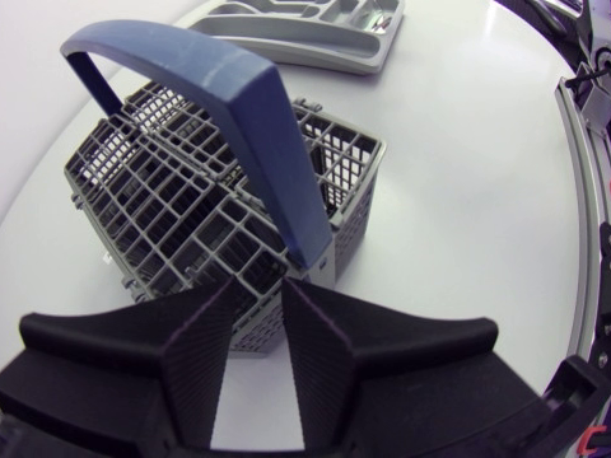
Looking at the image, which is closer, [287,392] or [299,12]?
[287,392]

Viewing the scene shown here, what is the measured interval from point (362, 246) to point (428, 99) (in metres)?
0.220

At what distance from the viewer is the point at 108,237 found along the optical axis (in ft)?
0.482

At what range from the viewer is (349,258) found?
0.242 meters

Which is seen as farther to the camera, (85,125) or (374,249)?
(85,125)

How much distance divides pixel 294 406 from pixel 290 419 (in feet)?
0.039

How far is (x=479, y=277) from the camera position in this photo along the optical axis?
22.7 cm

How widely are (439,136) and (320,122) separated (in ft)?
0.642

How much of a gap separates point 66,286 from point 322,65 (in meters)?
0.455

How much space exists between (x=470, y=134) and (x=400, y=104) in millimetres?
95

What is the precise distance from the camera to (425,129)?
0.302 meters

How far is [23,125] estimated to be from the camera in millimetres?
335

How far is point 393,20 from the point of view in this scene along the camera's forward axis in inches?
14.44

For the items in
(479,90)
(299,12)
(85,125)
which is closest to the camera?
(479,90)

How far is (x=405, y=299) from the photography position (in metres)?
0.230

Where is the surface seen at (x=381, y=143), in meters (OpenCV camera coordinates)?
(0.044, -0.047, 0.153)

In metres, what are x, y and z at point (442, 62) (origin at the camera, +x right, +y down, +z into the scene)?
(0.222, -0.244, 0.355)

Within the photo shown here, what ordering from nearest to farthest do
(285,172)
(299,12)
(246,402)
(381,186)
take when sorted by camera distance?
(285,172) → (246,402) → (381,186) → (299,12)

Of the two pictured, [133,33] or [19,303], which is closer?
[133,33]

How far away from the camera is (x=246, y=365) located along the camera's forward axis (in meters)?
0.219

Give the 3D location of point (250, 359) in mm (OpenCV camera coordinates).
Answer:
(-43, 110, 222)

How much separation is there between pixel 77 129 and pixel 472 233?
0.658 metres

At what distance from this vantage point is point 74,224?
0.307 meters
